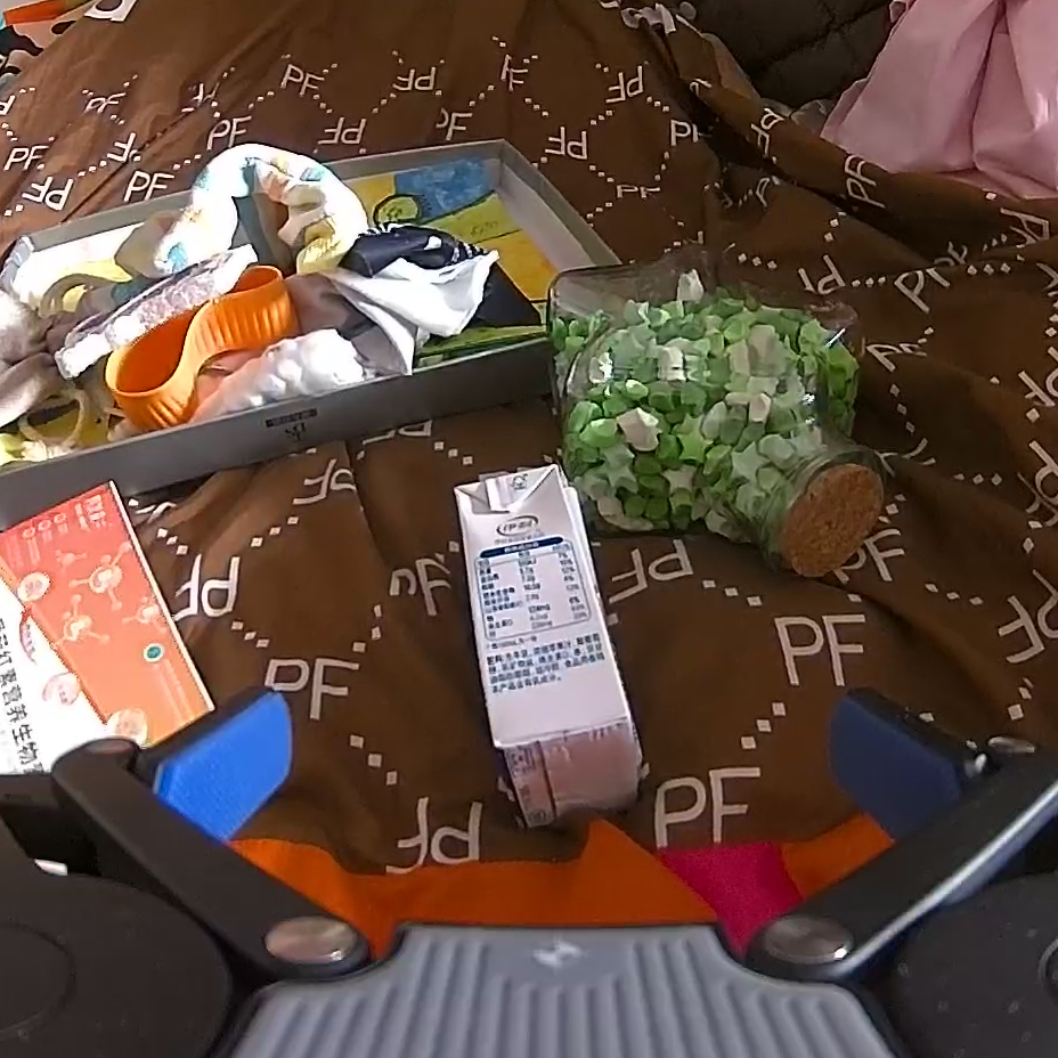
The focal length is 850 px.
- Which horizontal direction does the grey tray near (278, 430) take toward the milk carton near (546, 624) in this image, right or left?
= right
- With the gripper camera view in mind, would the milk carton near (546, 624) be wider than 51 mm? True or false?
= False
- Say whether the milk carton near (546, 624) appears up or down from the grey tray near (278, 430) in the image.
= down
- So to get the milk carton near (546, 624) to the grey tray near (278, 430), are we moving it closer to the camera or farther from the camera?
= farther
